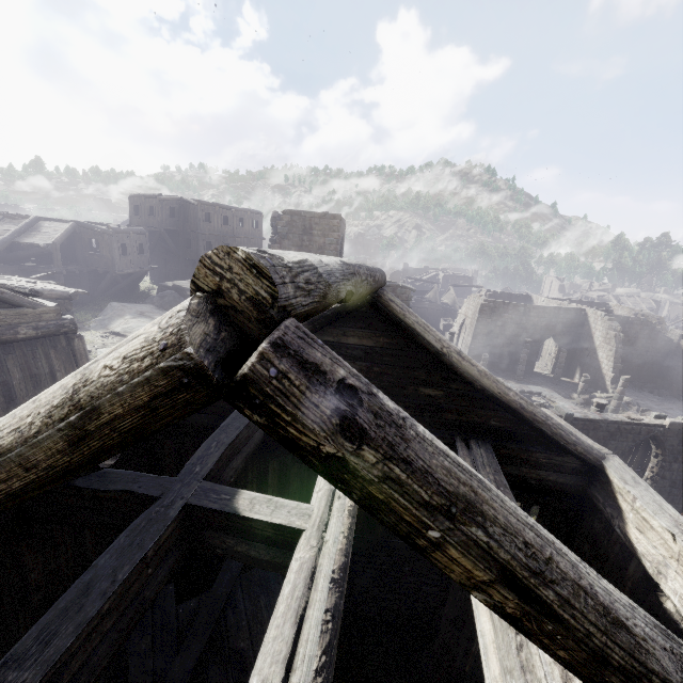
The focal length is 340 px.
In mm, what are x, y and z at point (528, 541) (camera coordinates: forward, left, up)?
(1402, -769, -822)

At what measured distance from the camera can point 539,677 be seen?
110 inches

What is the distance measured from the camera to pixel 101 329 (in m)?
19.4

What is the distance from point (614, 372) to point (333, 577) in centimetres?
3440

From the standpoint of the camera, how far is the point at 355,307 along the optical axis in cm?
600

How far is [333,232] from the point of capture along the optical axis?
79.8 feet

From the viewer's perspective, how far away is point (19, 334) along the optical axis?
8.97 metres

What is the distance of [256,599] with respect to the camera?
6.56 meters

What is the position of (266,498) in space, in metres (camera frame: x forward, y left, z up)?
(4.39, 0.97, -2.03)

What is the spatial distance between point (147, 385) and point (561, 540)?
836 cm

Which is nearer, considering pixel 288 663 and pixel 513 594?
pixel 513 594

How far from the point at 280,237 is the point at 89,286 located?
14.3 meters

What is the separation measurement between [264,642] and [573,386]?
3630 cm

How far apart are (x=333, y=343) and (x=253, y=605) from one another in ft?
17.1

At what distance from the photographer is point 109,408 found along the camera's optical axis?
1.35 metres

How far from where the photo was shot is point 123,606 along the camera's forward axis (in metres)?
3.35

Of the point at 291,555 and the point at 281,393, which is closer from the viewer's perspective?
the point at 281,393

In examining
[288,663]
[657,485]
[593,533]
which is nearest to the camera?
[288,663]

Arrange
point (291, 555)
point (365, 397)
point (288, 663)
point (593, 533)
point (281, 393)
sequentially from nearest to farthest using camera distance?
1. point (281, 393)
2. point (365, 397)
3. point (288, 663)
4. point (291, 555)
5. point (593, 533)

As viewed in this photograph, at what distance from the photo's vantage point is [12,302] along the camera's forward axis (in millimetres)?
8828

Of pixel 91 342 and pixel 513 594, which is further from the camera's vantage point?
pixel 91 342

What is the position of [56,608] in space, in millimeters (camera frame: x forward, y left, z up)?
(2951, 2467, -2310)

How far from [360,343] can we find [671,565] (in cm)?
509
